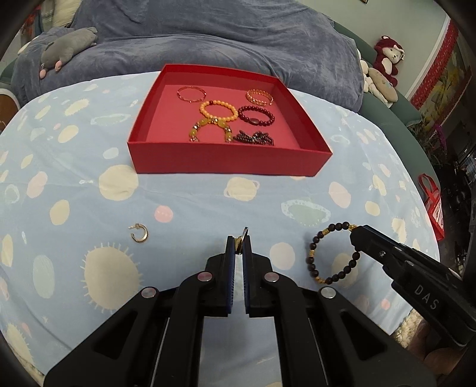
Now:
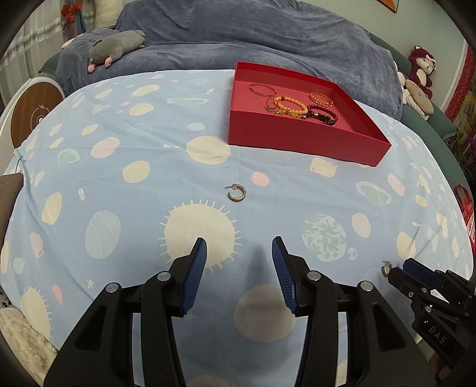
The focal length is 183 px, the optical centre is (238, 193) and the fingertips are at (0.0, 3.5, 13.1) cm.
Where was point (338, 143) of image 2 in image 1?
[262, 160]
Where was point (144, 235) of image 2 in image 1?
[71, 278]
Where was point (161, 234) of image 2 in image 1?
[82, 277]
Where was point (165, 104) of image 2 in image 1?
[89, 125]
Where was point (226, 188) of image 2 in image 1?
[130, 228]
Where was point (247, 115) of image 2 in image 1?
[145, 146]
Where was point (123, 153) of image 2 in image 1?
[50, 191]
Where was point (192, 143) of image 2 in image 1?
[103, 176]
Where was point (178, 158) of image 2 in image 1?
[90, 195]
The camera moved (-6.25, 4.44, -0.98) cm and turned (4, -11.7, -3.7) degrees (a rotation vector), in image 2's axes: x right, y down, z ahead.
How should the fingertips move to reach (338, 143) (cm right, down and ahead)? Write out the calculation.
Match in image 1: (262, 160)
Lens distortion: too large to triangulate
Estimated depth ≈ 20.6 cm
Right of the camera ≈ 13.0 cm
Down from the camera ≈ -6.4 cm
Offset = (right, down, depth) − fingertips = (13.0, -6.4, 20.6) − (0.0, 3.5, 13.1) = (13.0, -9.9, 7.5) cm
Between the fingers? no
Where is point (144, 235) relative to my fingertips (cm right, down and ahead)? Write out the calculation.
Match in image 1: (71, 278)
Lens distortion: too large to triangulate
Estimated depth ≈ 14.1 cm
Right of the camera ≈ -8.1 cm
Down from the camera ≈ 3.7 cm
Offset = (right, down, depth) − fingertips = (-8.1, 3.7, 14.1) − (0.0, 3.5, 13.1) = (-8.1, 0.2, 1.0) cm
Between the fingers? no
